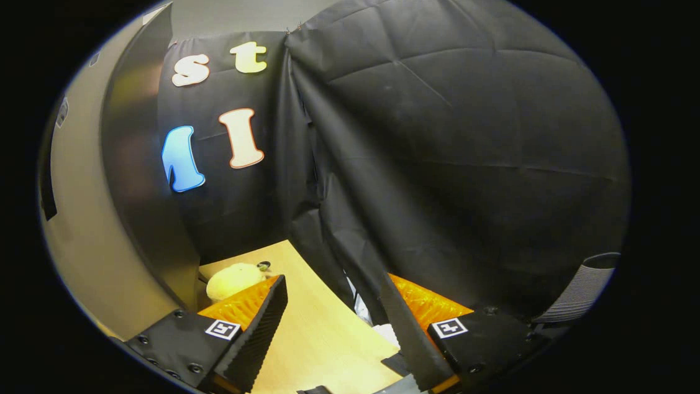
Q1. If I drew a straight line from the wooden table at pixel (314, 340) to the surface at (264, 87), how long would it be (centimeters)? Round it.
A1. 115

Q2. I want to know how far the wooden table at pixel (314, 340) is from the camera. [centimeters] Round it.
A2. 33

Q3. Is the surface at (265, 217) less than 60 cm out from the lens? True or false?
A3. false

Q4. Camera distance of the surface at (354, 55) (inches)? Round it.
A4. 21

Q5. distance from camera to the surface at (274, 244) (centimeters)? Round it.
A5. 82

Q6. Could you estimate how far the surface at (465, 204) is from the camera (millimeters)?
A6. 510

